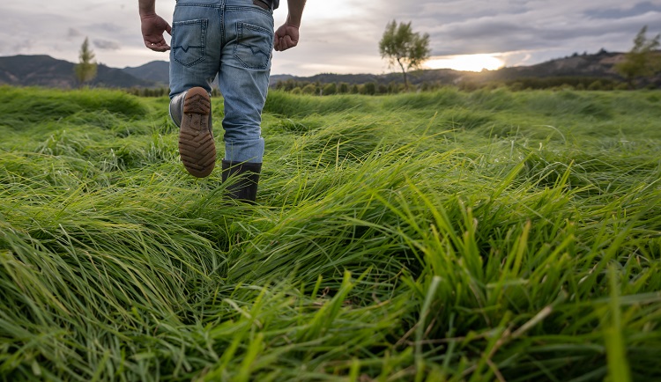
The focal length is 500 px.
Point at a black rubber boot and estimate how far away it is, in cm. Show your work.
Position in the image: (243, 180)
Edges: (235, 162), (251, 203)
Span in the image = sqrt((251 - 235)^2 + (203 - 162)^2) = 44 px
Physical span: about 15.4 cm
Distance = focal length * physical span / span in the image = 500 * 15.4 / 44 = 175.0 cm
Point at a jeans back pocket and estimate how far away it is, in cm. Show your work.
Position in the image: (189, 41)
Edges: (185, 65), (192, 20)
Span in the image = sqrt((192 - 185)^2 + (65 - 20)^2) = 46 px
Physical span: about 15.8 cm
Distance = focal length * physical span / span in the image = 500 * 15.8 / 46 = 171.7 cm
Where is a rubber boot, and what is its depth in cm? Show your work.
Position in the image: (195, 130)
Edges: (189, 90), (201, 177)
Span in the image = sqrt((201 - 189)^2 + (177 - 90)^2) = 88 px
Physical span: about 28.1 cm
Distance = focal length * physical span / span in the image = 500 * 28.1 / 88 = 159.7 cm
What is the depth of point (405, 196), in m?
1.316
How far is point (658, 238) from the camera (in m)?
1.280
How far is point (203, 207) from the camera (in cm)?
156.3
